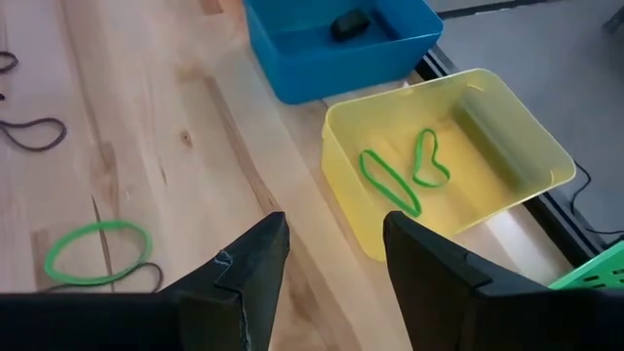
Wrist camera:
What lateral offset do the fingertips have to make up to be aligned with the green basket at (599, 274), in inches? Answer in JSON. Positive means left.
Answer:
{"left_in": -8.1}
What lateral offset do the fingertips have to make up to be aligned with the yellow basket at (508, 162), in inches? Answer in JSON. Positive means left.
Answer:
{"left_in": -7.2}
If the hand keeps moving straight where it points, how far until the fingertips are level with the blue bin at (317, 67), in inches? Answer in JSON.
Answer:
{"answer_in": 8.2}
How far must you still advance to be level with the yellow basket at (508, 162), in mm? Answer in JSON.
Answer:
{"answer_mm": 197}
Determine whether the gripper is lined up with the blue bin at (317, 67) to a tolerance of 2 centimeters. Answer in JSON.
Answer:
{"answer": false}
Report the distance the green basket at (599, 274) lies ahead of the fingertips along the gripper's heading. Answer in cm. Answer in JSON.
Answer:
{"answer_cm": 9.8}
